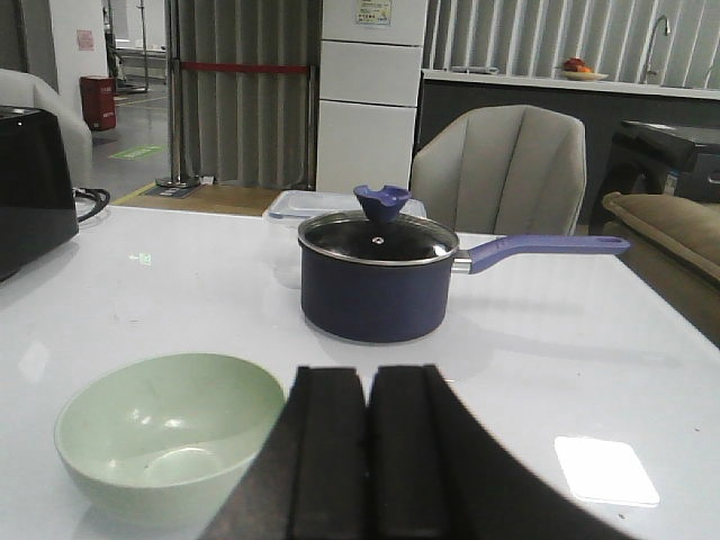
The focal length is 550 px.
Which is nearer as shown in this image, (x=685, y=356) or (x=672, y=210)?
(x=685, y=356)

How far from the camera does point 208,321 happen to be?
1.939 ft

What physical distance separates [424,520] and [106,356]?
0.50 m

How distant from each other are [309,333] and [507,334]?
0.709ft

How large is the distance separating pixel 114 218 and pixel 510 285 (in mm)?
631

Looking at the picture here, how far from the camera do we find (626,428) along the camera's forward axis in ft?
1.51

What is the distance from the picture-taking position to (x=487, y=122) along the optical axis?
1562mm

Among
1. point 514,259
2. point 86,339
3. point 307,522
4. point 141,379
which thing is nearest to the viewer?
point 307,522

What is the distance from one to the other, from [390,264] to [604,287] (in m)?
0.39

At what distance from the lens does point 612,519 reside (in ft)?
1.19

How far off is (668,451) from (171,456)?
1.232 ft

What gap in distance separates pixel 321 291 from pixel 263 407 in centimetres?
18.4

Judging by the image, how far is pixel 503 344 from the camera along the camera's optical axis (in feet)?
1.92

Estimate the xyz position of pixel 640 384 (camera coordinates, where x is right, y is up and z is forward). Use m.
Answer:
(0.269, -0.120, 0.528)

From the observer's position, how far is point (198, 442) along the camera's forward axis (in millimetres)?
408

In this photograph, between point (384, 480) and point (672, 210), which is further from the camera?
point (672, 210)

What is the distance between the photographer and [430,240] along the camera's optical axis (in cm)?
58.9

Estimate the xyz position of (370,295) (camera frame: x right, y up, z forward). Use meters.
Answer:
(0.014, -0.037, 0.539)

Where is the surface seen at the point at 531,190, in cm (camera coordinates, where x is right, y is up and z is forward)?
(47.8, 18.1, 151.6)

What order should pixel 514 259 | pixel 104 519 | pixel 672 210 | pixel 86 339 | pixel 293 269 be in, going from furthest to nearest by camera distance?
pixel 672 210, pixel 514 259, pixel 293 269, pixel 86 339, pixel 104 519

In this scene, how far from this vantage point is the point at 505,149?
156.1 centimetres

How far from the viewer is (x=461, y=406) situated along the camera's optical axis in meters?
0.10

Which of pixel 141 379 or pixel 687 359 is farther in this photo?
pixel 687 359
